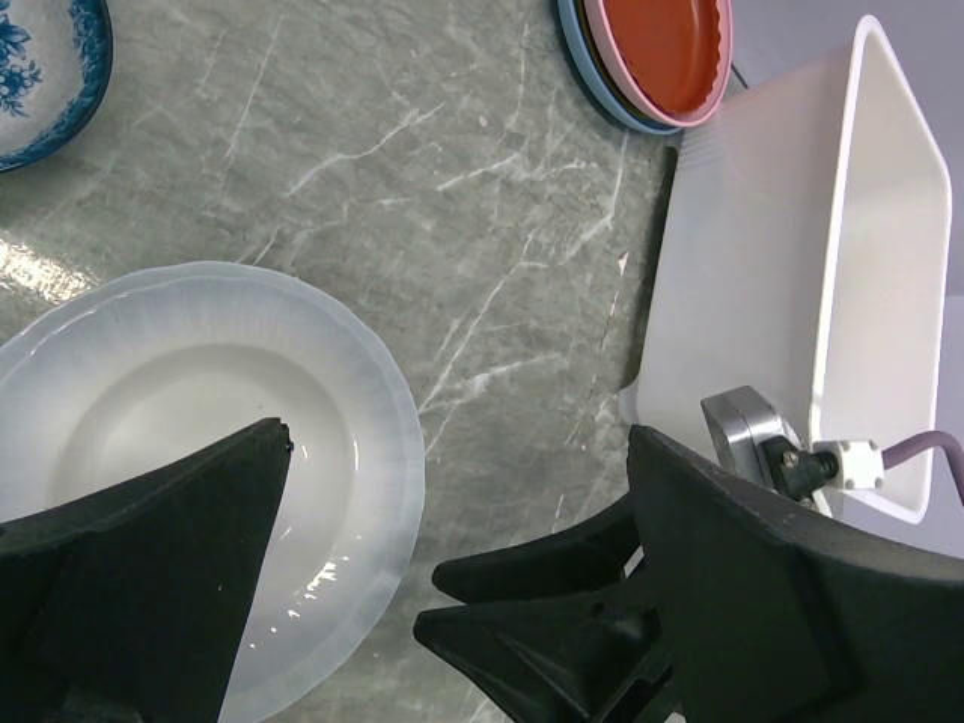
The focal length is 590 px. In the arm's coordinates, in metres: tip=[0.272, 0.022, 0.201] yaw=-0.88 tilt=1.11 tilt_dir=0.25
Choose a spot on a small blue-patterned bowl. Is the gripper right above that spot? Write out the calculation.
Small blue-patterned bowl: at (54, 41)
Going straight down, the gripper lands at: (223, 415)
Error right in the picture: about -0.079 m
Error up in the picture: about 0.149 m
Picture right, in the arm's axes = (cos(yaw), sin(yaw)) = (cos(-0.88), sin(-0.88)) = (0.637, -0.771)
Picture up, in the arm's axes = (-sin(yaw), cos(yaw)) = (0.771, 0.637)
Move = error right * picture right + error up * picture up = -0.079 * (0.637, -0.771) + 0.149 * (0.771, 0.637) = (0.065, 0.156) m
Goal = tip + move = (0.272, 0.022) + (0.065, 0.156) = (0.337, 0.178) m
Distance to move = sqrt(0.065^2 + 0.156^2) = 0.169 m
Lined up (within 0.02 m)? 0.169 >= 0.02, so no
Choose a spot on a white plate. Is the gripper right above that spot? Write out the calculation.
White plate: at (155, 365)
Going straight down, the gripper lands at: (223, 415)
Error right in the picture: about -0.038 m
Error up in the picture: about 0.023 m
Picture right, in the arm's axes = (cos(yaw), sin(yaw)) = (cos(-0.88), sin(-0.88)) = (0.637, -0.771)
Picture up, in the arm's axes = (-sin(yaw), cos(yaw)) = (0.771, 0.637)
Move = error right * picture right + error up * picture up = -0.038 * (0.637, -0.771) + 0.023 * (0.771, 0.637) = (-0.006, 0.044) m
Goal = tip + move = (0.272, 0.022) + (-0.006, 0.044) = (0.266, 0.066) m
Distance to move = sqrt((-0.006)^2 + 0.044^2) = 0.044 m
Lined up (within 0.02 m)? 0.044 >= 0.02, so no
